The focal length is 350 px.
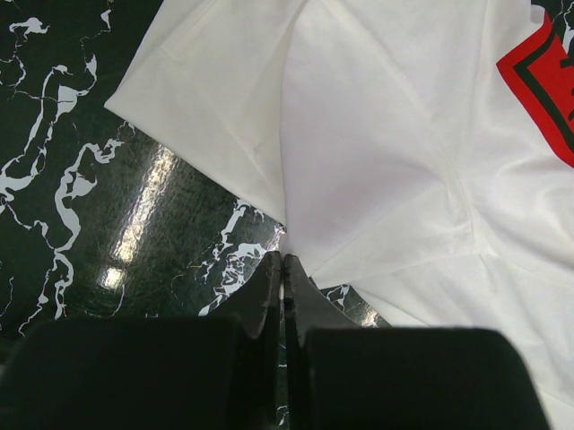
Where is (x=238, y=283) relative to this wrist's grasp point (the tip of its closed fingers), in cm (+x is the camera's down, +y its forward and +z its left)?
(3.6, 14.5, 4.0)

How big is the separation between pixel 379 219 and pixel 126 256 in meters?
0.203

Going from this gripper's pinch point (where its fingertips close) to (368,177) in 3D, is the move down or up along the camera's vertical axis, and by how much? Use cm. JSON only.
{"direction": "up", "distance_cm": 5.1}

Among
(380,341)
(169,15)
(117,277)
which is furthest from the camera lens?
(117,277)

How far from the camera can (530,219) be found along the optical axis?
0.983 ft

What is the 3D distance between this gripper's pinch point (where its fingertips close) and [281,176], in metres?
0.134

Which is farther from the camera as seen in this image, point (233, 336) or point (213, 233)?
point (213, 233)

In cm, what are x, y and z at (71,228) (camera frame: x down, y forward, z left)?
(0.8, 26.5, 16.6)

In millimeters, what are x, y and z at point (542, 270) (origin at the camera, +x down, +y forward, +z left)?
(49, 318, -234)

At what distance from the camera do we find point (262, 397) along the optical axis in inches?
2.38

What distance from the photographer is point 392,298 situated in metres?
0.304

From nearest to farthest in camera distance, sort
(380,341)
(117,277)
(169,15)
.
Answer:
(380,341)
(169,15)
(117,277)

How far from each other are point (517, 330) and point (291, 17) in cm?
33.8

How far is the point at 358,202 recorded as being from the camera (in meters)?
0.274

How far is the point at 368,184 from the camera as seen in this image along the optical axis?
27.2cm

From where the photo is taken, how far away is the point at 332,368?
31 mm

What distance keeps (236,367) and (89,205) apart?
0.876 ft

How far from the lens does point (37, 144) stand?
0.813 ft

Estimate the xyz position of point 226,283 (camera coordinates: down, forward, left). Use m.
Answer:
(0.055, 0.293, 0.052)

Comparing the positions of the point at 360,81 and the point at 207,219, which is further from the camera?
the point at 207,219

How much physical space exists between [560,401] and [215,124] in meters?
0.438

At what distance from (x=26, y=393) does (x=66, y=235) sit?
278mm

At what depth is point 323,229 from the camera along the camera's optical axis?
27.4cm

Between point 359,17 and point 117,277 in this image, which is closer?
point 359,17

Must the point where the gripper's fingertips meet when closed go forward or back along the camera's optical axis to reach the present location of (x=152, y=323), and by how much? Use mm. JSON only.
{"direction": "back", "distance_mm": 116}

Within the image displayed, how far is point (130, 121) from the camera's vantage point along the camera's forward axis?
0.253m

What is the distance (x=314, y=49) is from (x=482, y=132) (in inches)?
5.93
